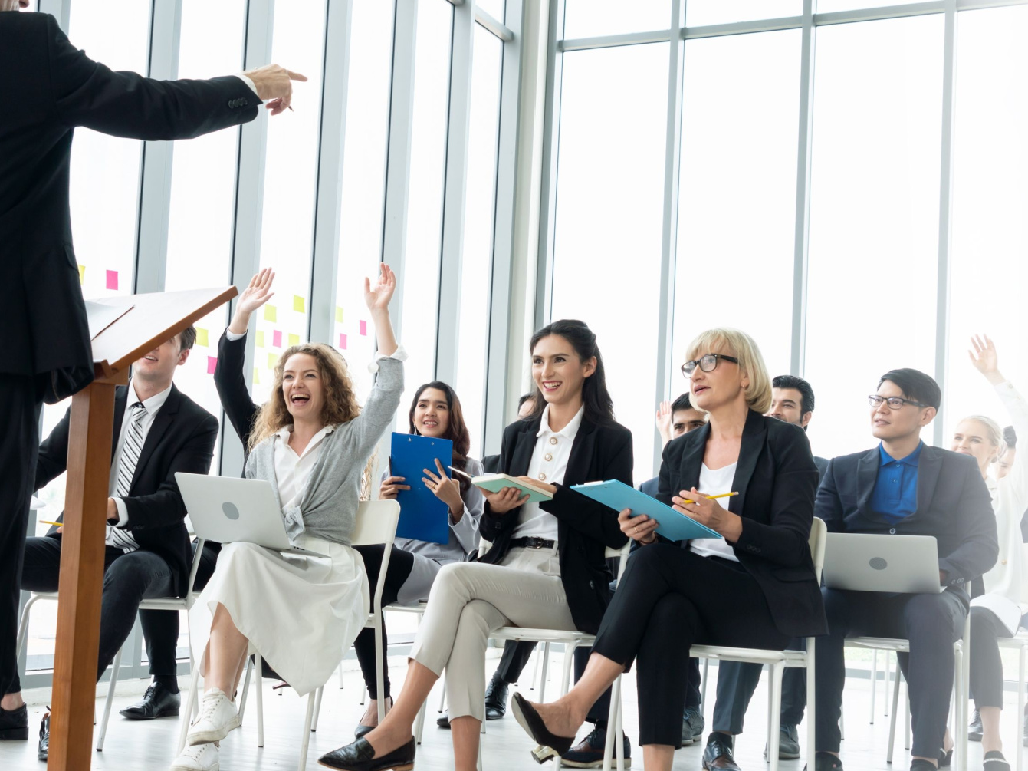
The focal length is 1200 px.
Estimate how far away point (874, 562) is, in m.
3.404
